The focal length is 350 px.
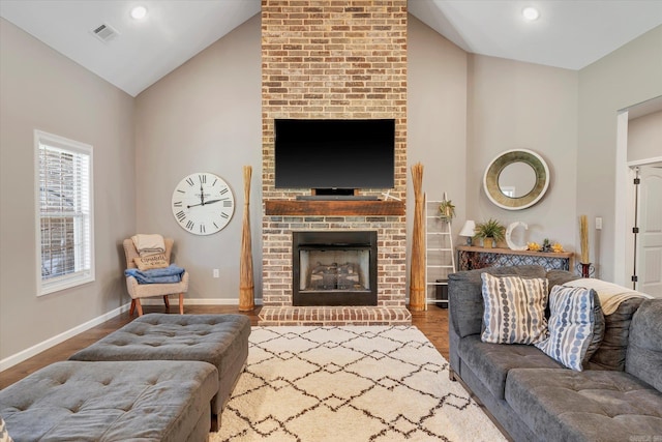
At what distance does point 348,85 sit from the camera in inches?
159

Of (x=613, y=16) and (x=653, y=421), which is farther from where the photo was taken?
(x=613, y=16)

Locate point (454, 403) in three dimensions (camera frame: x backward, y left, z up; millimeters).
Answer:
(-2205, -775, -1142)

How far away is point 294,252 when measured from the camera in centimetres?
411

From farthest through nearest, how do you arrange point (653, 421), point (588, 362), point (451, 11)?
point (451, 11) > point (588, 362) > point (653, 421)

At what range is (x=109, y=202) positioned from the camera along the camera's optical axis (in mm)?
4176

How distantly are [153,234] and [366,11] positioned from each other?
12.6ft

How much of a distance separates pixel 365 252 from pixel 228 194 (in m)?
2.01

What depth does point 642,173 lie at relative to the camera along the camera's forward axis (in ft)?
13.1

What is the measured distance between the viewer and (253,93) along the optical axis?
15.5ft

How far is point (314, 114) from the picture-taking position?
4.06 meters

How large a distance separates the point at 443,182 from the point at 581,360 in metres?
3.27

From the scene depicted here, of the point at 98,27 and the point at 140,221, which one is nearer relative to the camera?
the point at 98,27

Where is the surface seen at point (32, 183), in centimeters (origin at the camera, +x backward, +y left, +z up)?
(-308, 261, 33)

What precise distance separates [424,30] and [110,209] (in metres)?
4.62

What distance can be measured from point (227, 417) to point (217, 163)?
343cm

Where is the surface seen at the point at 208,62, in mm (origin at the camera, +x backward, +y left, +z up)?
(-4730, 1649, 2129)

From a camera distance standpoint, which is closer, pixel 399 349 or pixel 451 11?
pixel 399 349

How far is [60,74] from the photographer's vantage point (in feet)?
11.2

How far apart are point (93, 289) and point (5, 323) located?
109cm

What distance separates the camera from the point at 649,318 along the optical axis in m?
1.65

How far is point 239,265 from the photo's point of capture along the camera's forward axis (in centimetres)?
476

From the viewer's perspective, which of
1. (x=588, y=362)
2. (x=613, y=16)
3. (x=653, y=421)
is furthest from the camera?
(x=613, y=16)
